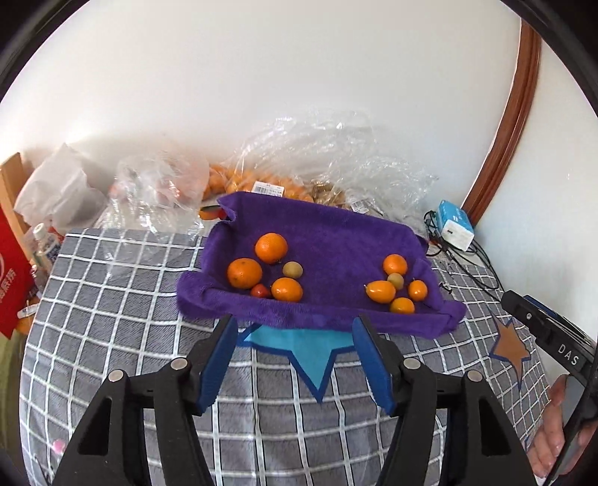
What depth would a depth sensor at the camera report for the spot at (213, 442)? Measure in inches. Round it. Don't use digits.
six inches
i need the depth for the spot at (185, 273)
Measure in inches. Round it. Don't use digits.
nine inches
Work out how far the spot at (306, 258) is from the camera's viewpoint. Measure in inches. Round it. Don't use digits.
thirteen inches
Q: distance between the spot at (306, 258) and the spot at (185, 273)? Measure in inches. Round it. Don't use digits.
seven inches
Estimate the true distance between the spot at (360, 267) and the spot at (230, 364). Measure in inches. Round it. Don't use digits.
nine inches
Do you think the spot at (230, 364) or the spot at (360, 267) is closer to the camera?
the spot at (230, 364)
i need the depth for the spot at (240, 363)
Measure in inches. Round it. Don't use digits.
eight inches
